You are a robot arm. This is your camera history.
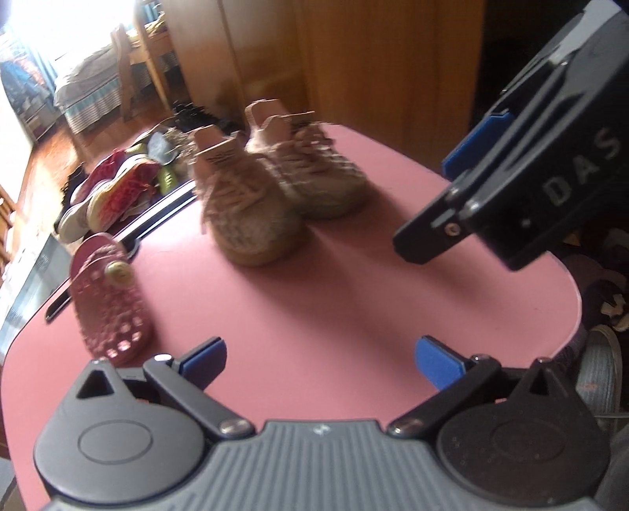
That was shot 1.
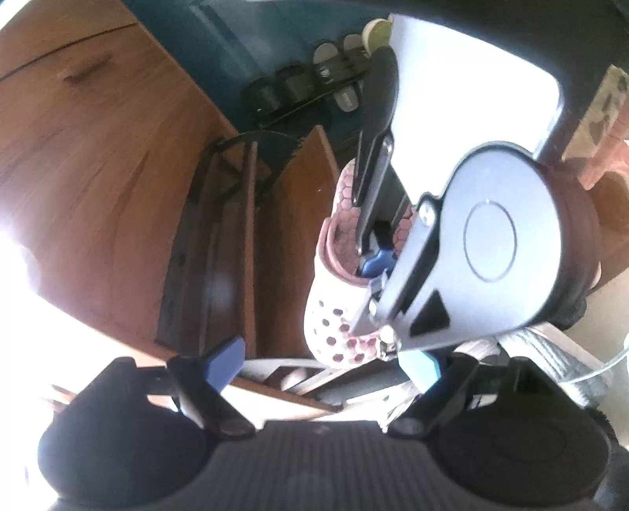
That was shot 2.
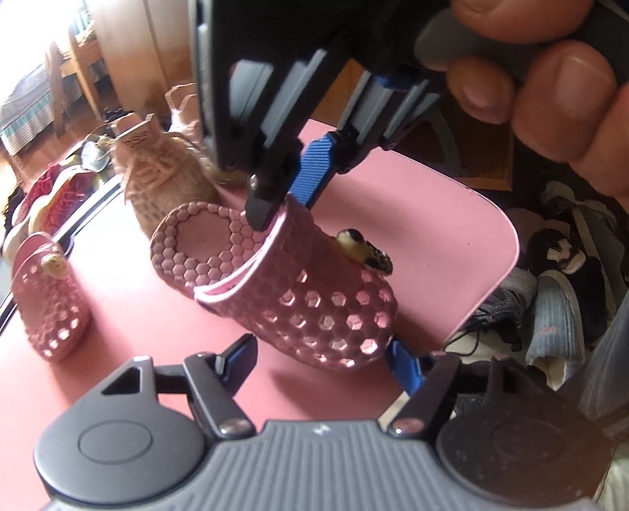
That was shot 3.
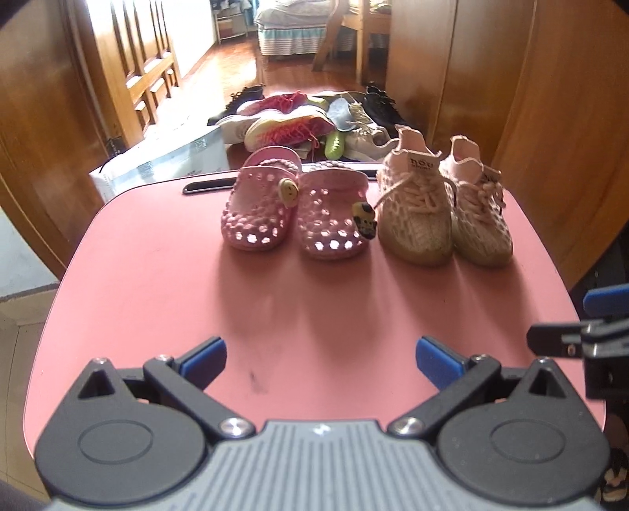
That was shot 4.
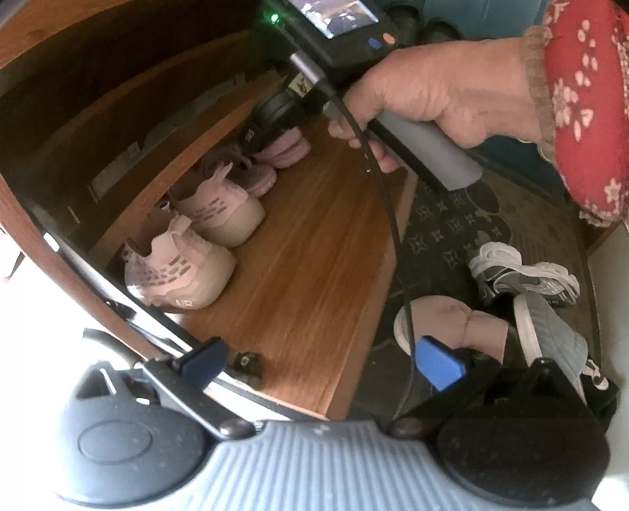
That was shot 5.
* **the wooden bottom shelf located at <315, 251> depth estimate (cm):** 24
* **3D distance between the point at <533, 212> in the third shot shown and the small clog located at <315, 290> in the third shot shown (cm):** 62
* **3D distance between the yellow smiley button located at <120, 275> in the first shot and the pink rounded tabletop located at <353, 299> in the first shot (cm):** 18
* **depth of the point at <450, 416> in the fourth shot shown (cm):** 6
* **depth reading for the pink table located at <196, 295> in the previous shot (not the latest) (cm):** 25
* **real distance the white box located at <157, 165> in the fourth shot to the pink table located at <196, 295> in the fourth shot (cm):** 29
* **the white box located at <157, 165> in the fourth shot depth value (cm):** 40
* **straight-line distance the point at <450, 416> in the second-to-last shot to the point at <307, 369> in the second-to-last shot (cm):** 16
